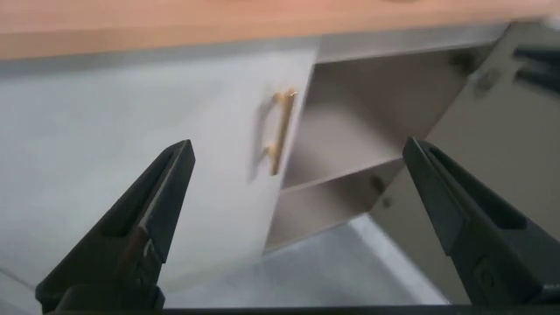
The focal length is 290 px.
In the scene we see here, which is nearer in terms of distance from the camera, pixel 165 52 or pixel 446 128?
pixel 165 52

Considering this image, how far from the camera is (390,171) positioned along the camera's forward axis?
761 mm

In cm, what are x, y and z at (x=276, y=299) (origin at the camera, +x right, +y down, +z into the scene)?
(-0.7, 38.2, 78.4)

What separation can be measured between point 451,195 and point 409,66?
638mm

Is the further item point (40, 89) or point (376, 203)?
point (376, 203)

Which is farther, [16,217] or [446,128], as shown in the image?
[446,128]

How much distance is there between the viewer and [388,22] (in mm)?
274

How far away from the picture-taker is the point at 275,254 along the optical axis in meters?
0.85

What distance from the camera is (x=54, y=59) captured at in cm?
18.5

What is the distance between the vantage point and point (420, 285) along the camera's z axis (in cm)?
90.2

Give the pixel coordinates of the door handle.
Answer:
[283,133]

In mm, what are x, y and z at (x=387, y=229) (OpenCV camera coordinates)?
(315, 199, 827)

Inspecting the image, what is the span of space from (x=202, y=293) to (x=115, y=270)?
778 mm

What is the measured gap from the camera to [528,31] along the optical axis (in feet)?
1.44

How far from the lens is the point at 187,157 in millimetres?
117

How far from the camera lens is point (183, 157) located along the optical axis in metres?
0.11

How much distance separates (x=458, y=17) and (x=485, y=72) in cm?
24.5

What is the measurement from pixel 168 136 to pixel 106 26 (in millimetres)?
123
